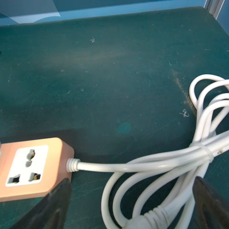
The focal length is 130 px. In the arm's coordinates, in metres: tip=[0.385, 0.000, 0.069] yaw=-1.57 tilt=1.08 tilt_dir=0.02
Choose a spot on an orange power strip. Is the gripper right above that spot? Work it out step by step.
Orange power strip: at (31, 164)
Where the gripper would land: (131, 196)
Error right in the image ≈ -0.105 m
Error up in the image ≈ 0.024 m
Image right, in the arm's axes = (cos(yaw), sin(yaw)) = (cos(-1.57), sin(-1.57)) = (0.001, -1.000)
Image up, in the arm's axes = (-sin(yaw), cos(yaw)) = (1.000, 0.001)
Move = error right × image right + error up × image up = -0.105 × (0.001, -1.000) + 0.024 × (1.000, 0.001) = (0.024, 0.105) m
New position = tip + move = (0.385, 0.000) + (0.024, 0.105) = (0.409, 0.105) m
Distance to move = √(0.024² + 0.105²) = 0.108 m
Lined up (within 0.02 m)? 0.108 ≥ 0.02, so no
